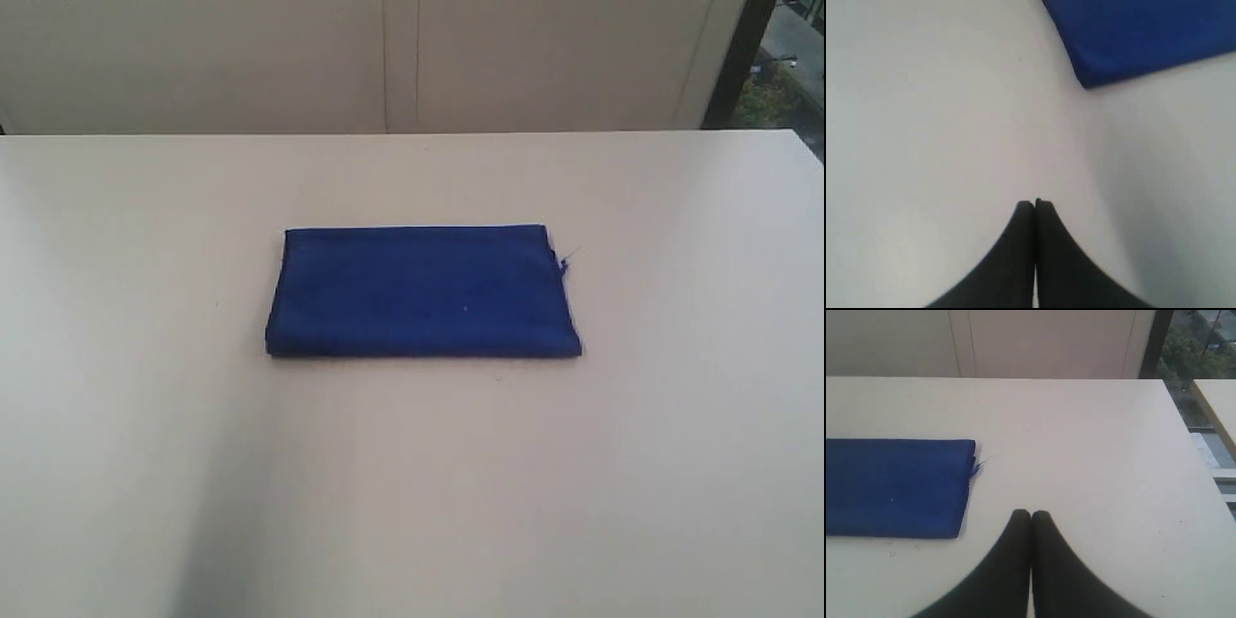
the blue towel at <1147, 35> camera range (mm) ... 417
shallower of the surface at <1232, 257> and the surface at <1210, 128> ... surface at <1232, 257>
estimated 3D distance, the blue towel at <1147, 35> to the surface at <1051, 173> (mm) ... 225
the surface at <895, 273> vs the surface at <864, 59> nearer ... surface at <895, 273>
